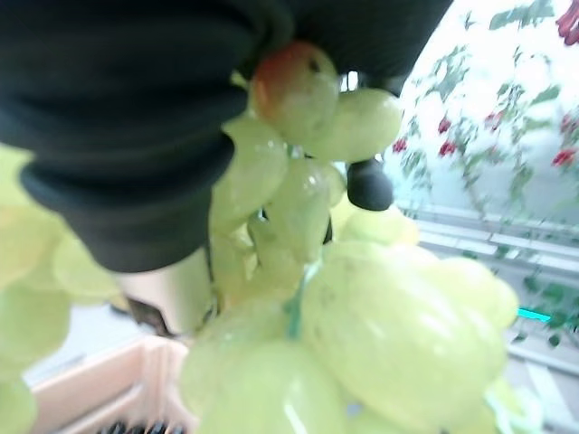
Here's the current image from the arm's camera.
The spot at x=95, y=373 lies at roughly 322mm from the camera.
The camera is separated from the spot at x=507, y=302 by 87mm.
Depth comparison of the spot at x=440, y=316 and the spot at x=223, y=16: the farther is the spot at x=440, y=316.
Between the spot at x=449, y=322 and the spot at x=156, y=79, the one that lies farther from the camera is the spot at x=449, y=322.
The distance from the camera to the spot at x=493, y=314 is 83mm.
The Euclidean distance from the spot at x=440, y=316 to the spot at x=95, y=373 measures 380mm.
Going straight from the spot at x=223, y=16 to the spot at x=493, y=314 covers 99mm.
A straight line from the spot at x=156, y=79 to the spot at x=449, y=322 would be 79mm long.
